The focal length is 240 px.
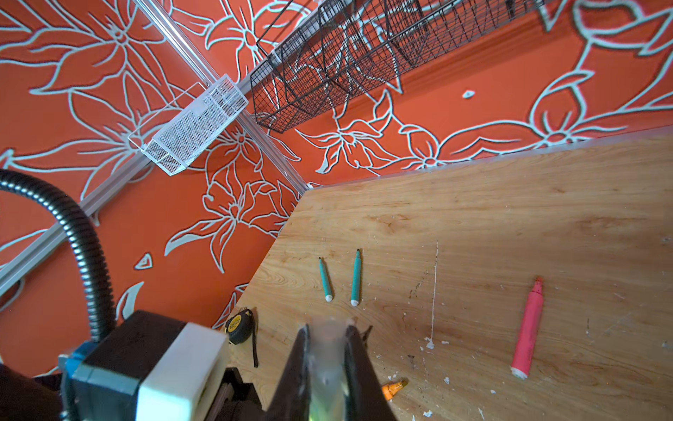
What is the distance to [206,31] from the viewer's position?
0.601 meters

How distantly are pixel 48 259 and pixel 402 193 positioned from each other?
2.562ft

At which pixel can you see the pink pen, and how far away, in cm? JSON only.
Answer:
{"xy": [527, 329], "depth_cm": 29.8}

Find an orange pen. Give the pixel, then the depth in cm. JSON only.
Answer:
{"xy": [393, 389], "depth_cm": 33.8}

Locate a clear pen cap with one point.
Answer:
(325, 347)

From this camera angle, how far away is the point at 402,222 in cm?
53.5

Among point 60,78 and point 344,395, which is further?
point 60,78

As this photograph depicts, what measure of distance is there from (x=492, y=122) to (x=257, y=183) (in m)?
0.690

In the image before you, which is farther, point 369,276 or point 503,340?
point 369,276

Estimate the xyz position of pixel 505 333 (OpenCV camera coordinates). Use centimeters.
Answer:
(21.8, 14.8, 31.7)

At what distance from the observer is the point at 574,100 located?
0.402 metres

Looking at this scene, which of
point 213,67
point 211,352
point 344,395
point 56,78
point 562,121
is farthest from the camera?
point 213,67

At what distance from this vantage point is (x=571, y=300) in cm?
30.2

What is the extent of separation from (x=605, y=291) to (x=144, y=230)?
859 millimetres

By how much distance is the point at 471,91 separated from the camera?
0.456 m

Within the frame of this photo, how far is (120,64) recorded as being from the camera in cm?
56.3

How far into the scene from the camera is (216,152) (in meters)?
0.728

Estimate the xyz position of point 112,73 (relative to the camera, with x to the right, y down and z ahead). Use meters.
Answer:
(-0.550, -0.315, 0.551)

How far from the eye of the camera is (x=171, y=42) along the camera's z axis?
2.104 feet

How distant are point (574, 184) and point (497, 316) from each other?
235mm
